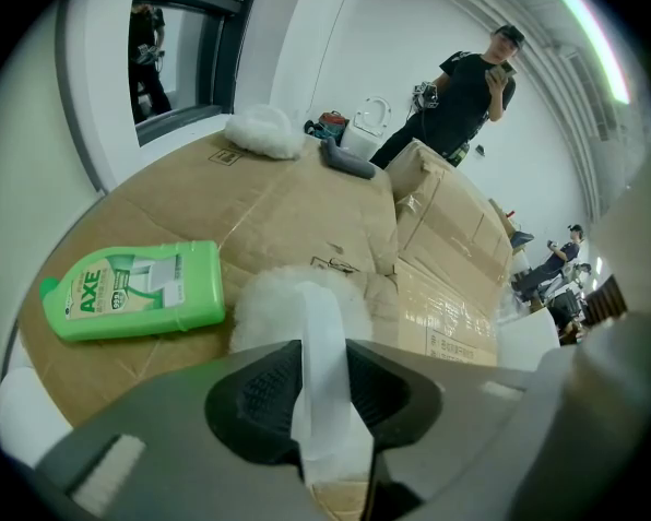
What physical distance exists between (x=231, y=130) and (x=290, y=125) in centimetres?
12.2

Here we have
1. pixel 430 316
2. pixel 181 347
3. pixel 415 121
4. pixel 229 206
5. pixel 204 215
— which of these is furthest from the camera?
pixel 415 121

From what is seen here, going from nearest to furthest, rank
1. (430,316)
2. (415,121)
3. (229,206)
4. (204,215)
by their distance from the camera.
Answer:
(204,215) → (229,206) → (430,316) → (415,121)

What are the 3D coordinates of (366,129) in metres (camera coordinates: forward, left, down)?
(1.536, -0.456, -1.465)

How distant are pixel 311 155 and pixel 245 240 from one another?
29.6 centimetres

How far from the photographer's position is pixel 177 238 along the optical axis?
0.517ft

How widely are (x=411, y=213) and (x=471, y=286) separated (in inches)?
14.17

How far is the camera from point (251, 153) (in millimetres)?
290

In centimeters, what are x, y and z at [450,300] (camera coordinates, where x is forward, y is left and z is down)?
(40.1, -36.0, 11.5)

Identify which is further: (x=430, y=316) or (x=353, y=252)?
(x=430, y=316)

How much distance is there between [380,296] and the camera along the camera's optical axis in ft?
0.705

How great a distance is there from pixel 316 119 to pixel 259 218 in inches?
85.56

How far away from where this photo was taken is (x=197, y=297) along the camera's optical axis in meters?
0.109

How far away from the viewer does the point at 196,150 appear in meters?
0.247

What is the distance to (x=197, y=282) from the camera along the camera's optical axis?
0.114m

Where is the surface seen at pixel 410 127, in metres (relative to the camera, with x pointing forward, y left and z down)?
(0.859, -0.564, -0.895)

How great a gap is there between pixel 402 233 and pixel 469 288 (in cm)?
34.4

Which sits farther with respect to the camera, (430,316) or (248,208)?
(430,316)

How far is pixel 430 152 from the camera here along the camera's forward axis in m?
0.459

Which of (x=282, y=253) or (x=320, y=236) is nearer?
(x=282, y=253)

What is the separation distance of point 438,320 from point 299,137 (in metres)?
0.529

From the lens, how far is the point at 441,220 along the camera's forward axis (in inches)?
15.36

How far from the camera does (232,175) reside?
0.242 meters
